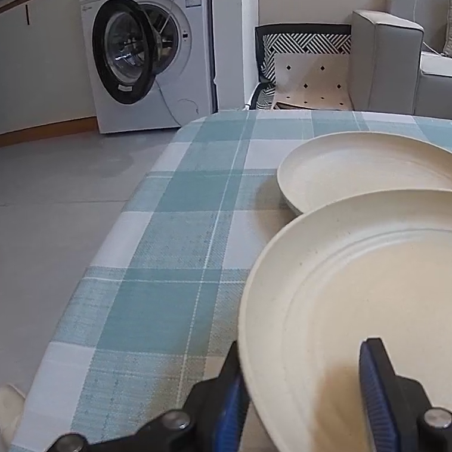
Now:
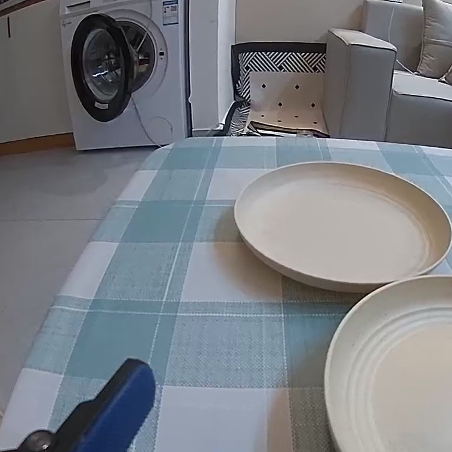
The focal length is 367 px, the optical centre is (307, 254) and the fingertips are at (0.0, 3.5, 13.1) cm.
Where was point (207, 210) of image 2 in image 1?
[245, 179]
